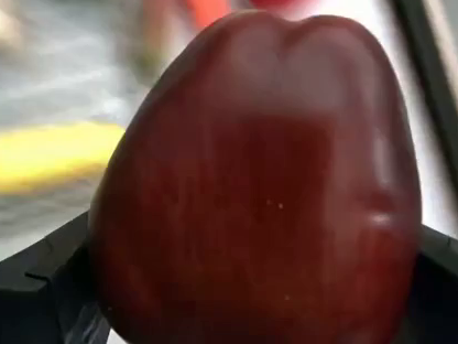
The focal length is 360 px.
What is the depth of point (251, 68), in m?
0.070
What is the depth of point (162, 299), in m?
0.063
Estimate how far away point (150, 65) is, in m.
0.273
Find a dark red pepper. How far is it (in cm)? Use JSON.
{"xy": [255, 210], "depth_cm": 6.3}
